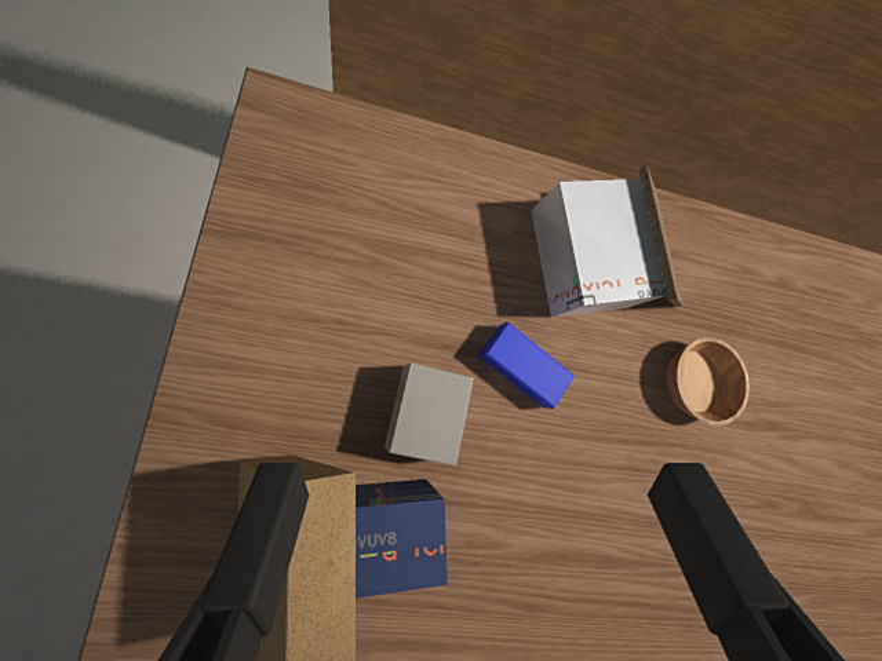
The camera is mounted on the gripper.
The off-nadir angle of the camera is 16 degrees.
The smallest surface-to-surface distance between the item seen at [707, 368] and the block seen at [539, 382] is 3.3 inches.
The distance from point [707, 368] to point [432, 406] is 9.4 inches.
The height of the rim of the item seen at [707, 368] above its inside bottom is 0.7 inches.
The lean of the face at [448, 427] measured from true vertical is 90 degrees.
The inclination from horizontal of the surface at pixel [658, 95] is 90 degrees.
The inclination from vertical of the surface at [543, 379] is 90 degrees.
